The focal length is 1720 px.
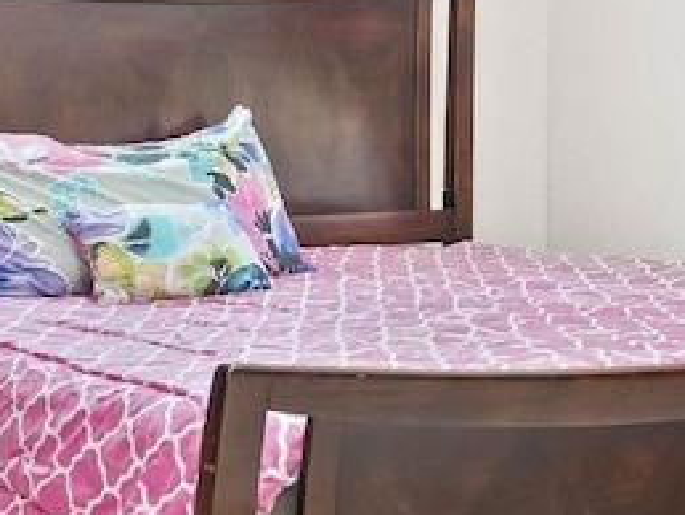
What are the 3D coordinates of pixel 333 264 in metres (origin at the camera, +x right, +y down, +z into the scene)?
(-0.02, 0.01, 3.75)

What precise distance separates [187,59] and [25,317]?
1152 mm

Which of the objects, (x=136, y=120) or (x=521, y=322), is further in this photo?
(x=136, y=120)

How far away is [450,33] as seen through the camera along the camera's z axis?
4274mm

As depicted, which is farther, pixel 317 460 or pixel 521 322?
pixel 521 322

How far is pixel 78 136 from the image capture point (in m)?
3.74

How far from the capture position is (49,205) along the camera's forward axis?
3.31 meters

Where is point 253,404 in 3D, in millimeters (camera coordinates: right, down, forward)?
(-96, 159, 1883)

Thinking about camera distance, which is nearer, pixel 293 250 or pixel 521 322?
pixel 521 322

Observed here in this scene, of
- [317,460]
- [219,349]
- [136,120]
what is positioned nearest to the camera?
[317,460]

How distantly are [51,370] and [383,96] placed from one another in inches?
75.7

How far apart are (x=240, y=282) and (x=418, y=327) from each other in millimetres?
629

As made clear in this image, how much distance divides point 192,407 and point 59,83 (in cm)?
181

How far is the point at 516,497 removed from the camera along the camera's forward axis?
2.13 m

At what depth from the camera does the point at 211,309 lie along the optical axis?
9.88ft

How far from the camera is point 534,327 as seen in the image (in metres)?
2.69

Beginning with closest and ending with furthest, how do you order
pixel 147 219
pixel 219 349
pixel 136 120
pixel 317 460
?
pixel 317 460, pixel 219 349, pixel 147 219, pixel 136 120

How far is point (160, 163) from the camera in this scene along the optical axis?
138 inches

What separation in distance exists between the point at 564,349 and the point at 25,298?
45.4 inches

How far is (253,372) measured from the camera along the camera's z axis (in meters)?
1.87

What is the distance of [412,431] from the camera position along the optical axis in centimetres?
204

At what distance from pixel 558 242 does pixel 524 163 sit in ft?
0.80

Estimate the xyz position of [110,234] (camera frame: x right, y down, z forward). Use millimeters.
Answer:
(-427, -42, 3176)
